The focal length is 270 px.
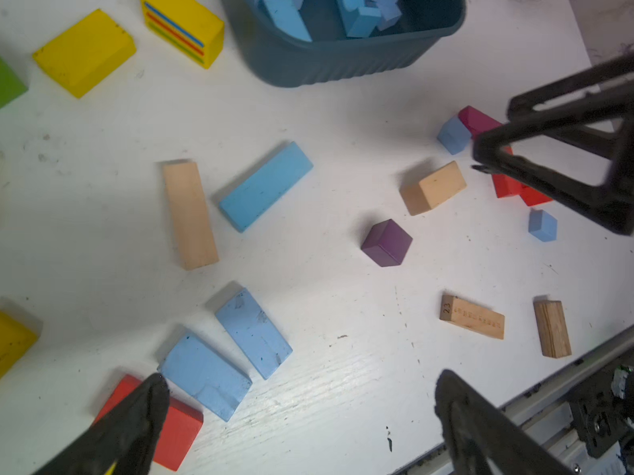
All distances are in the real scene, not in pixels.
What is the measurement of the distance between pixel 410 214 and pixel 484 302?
13.1cm

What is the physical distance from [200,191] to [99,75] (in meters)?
0.111

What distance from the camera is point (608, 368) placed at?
1.233ft

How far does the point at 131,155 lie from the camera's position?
19.9 centimetres

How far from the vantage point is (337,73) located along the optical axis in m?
0.262

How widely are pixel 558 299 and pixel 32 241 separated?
0.544 m

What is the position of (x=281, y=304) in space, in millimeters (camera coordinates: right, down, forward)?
(-31, 53, 228)

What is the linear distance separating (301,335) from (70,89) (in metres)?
0.244

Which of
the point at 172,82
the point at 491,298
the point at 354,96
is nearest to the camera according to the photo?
the point at 172,82

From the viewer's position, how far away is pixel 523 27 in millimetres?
451

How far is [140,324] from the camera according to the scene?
0.186m

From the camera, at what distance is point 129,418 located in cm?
7.3

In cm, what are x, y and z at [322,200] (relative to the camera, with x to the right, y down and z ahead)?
(0.4, -3.3, 25.8)

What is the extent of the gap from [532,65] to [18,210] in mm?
648

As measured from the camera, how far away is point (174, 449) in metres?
0.171

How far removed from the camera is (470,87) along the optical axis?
372 mm

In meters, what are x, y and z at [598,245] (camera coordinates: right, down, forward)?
(0.419, 0.012, 0.428)

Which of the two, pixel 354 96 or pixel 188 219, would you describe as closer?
pixel 188 219

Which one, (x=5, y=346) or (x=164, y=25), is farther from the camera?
(x=164, y=25)

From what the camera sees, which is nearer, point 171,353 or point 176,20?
point 171,353

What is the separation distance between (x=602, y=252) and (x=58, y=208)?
25.88 inches

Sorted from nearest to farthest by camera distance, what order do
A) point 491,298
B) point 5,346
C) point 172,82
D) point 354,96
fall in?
point 5,346, point 172,82, point 354,96, point 491,298

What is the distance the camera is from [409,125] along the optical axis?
12.46 inches
